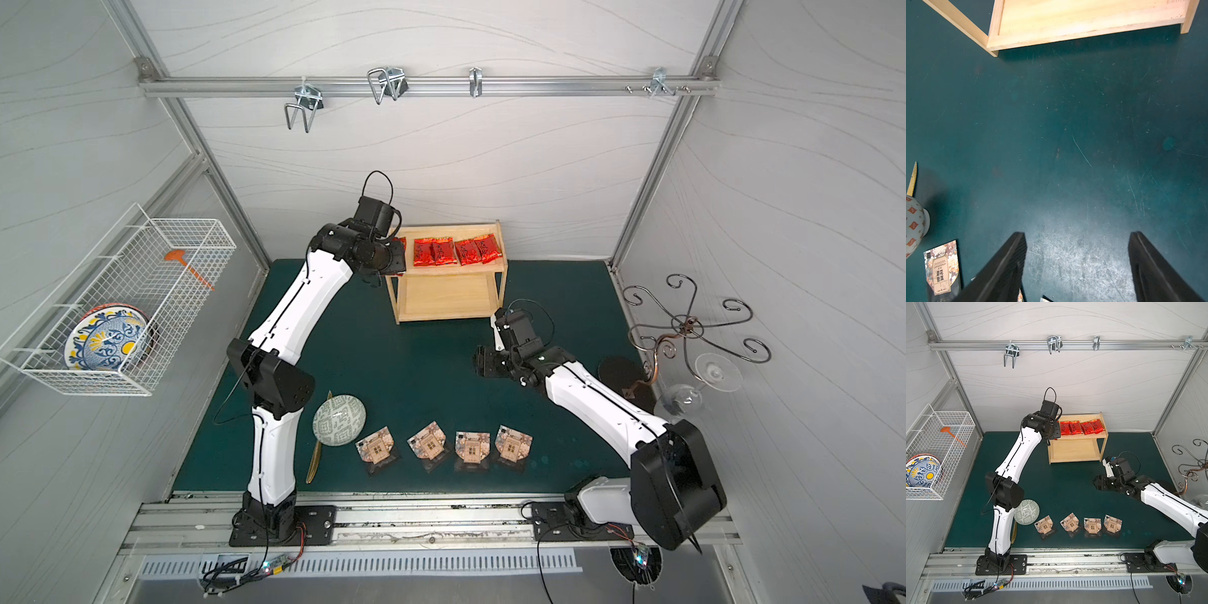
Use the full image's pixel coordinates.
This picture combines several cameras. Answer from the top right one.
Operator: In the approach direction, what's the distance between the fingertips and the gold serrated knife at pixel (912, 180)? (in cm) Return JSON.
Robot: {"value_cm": 21.1}
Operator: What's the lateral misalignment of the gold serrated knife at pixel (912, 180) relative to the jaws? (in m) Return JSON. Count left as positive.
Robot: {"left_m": 0.325}
